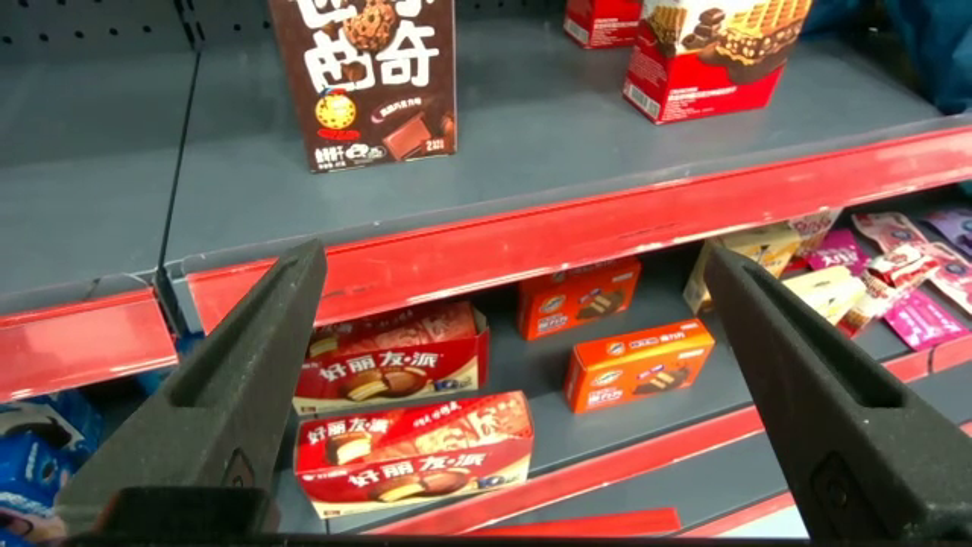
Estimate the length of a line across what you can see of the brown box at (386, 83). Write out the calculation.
Real size ≈ 8.9 cm
Edge pixels: (291, 86), (453, 82)
Size in pixels = √((453 - 291)² + (86 - 82)²) = 162 px
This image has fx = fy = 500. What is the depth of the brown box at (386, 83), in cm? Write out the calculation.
Depth = focal length · real size / size in pixels = 500 · 8.9 / 162 = 27.5 cm
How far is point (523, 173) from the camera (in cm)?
30.8
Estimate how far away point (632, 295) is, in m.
0.79
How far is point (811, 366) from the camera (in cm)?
8.4
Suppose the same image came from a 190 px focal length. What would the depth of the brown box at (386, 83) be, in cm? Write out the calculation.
Depth = focal length · real size / size in pixels = 190 · 8.9 / 162 = 10.4 cm
